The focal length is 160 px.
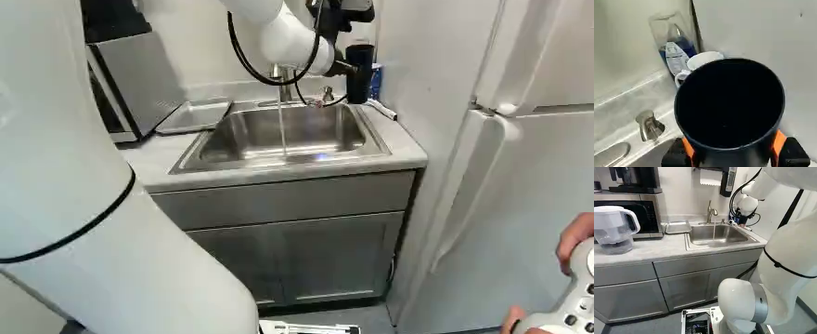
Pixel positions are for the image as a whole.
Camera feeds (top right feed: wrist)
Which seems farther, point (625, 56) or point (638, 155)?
point (625, 56)

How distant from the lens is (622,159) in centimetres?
39.1

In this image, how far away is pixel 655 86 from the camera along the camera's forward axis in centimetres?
49.1

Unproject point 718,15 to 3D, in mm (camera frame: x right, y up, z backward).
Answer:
(29, 141, -353)

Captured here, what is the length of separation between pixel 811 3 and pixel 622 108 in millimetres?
474

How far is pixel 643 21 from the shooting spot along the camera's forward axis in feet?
1.444

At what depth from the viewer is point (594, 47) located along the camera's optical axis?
16.06 inches

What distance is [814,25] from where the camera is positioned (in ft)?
0.614

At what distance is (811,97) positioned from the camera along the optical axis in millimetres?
229

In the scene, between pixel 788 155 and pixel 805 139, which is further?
pixel 805 139

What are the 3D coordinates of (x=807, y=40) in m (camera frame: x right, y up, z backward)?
(0.136, 0.059, -0.202)

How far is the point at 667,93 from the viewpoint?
0.515m

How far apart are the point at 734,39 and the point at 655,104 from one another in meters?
0.308

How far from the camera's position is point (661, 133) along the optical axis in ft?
1.407

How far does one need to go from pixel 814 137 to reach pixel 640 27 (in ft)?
1.508

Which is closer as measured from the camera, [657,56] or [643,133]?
[643,133]

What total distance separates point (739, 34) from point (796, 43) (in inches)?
4.89

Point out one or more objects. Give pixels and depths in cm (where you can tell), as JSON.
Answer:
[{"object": "blue-labelled bottle", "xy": [675, 52], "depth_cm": 42.0}, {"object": "white mug", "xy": [706, 58]}, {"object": "cup", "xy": [737, 166]}]
